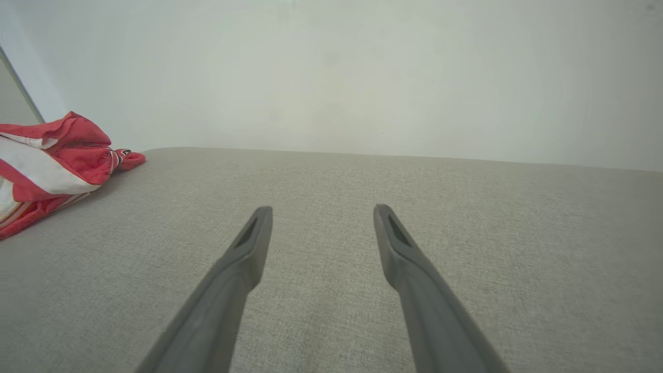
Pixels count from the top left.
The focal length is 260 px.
spatial distance point [216, 315] to point [125, 250] (mm) = 274
estimated depth of point [547, 171] (mm) = 336
farther item, point [608, 84] vs point [578, 284] = point [608, 84]
point [102, 101] camera range (mm) = 789
estimated depth of point [216, 315] (mm) = 63
distance camera to point [125, 250] (mm) = 260
point [547, 171]–point [498, 319] distance (mm) = 277
estimated 3D distance, point [102, 101] to point [578, 284] (mm) = 1182
